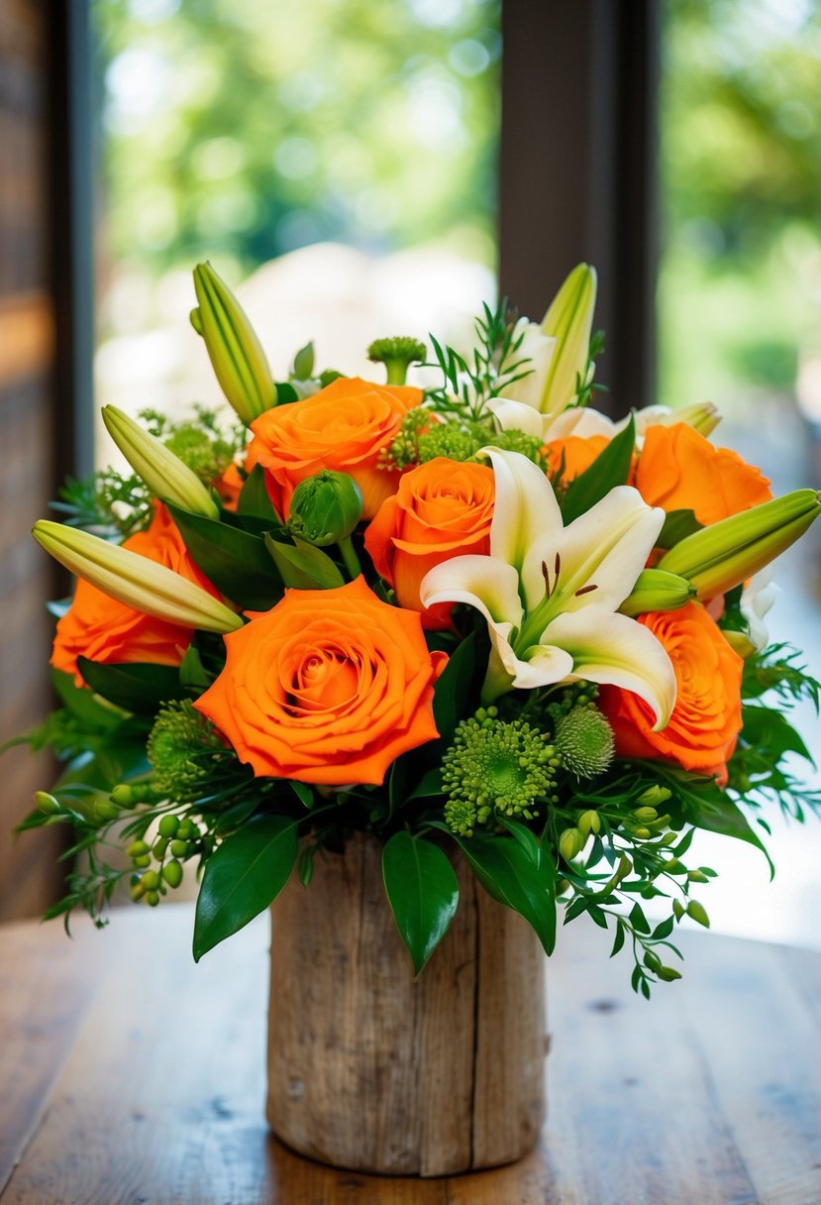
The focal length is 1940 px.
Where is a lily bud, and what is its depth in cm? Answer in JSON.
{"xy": [134, 580], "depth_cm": 81.4}
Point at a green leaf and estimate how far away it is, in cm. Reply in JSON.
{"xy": [244, 879], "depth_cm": 80.0}
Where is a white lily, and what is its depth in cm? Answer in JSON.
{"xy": [560, 589], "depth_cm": 80.9}
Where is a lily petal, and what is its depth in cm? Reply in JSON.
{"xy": [596, 553], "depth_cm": 79.9}
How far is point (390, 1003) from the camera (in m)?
0.888
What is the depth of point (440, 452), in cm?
82.9
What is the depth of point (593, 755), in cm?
79.6
